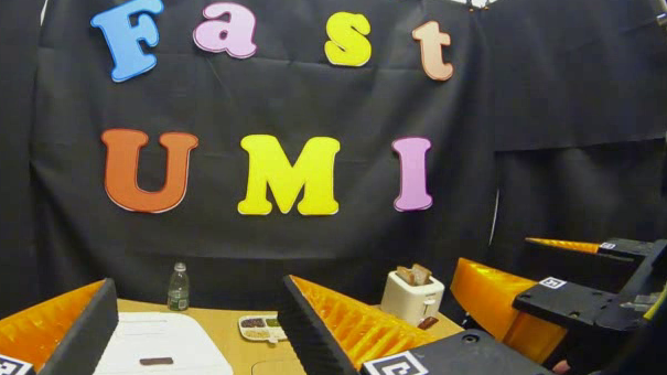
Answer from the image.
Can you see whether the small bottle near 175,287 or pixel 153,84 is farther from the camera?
Pixel 153,84
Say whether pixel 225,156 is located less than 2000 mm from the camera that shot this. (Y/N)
Y
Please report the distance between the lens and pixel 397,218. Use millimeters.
About 1304 mm
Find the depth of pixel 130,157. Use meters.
About 1.017 m
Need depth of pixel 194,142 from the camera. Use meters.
About 1.091 m
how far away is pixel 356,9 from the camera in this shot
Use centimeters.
About 121.4 cm
